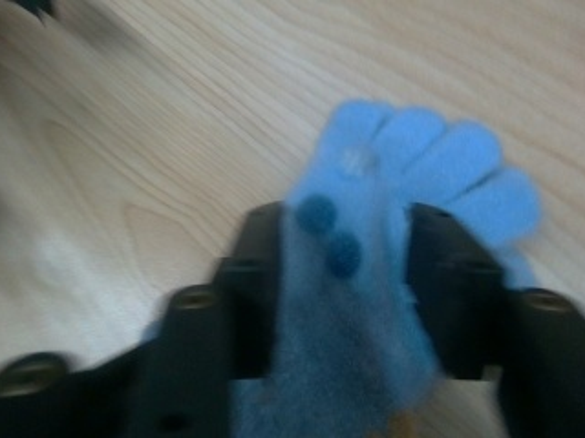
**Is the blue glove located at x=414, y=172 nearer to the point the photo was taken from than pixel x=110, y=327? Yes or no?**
yes

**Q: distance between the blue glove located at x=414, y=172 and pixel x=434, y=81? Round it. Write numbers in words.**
seven centimetres

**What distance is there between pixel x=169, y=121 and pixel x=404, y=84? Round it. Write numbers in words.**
ten centimetres

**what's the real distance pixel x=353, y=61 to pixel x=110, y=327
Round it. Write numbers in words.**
fourteen centimetres

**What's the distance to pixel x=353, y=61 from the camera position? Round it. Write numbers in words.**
seventeen centimetres

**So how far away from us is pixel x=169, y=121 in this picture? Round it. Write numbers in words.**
seventeen centimetres

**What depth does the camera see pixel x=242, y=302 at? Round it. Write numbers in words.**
seven centimetres

